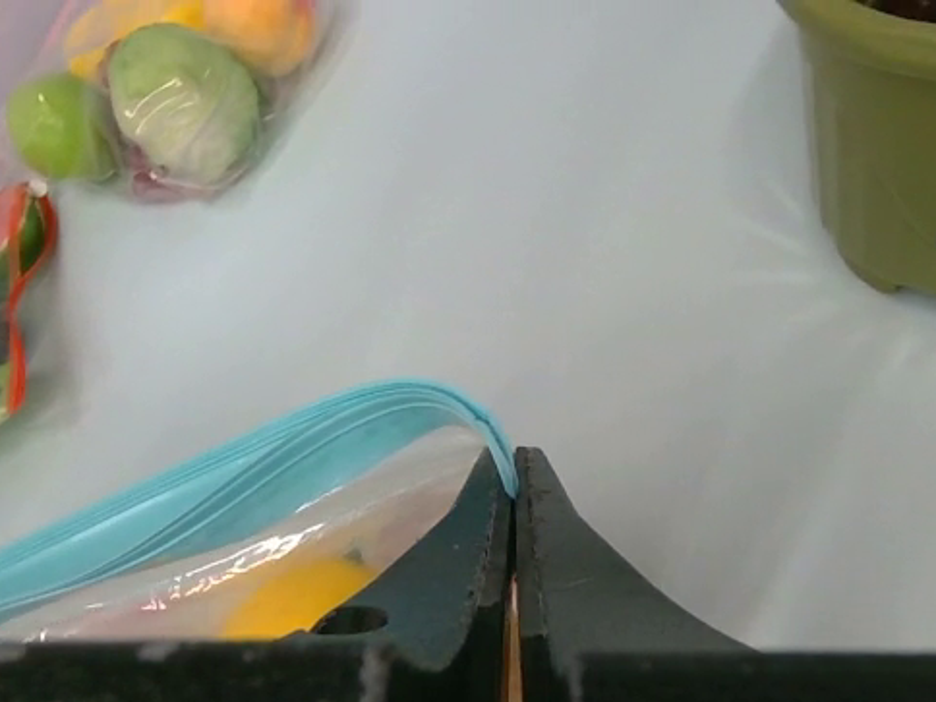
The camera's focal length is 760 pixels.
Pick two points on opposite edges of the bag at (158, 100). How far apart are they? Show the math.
Real size ≈ 23.7 cm
Edges: (6, 100), (287, 100)
Apparent size = 287 - 6 = 281 px
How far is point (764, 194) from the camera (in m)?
0.441
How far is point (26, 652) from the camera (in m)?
0.039
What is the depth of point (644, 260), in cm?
44.7
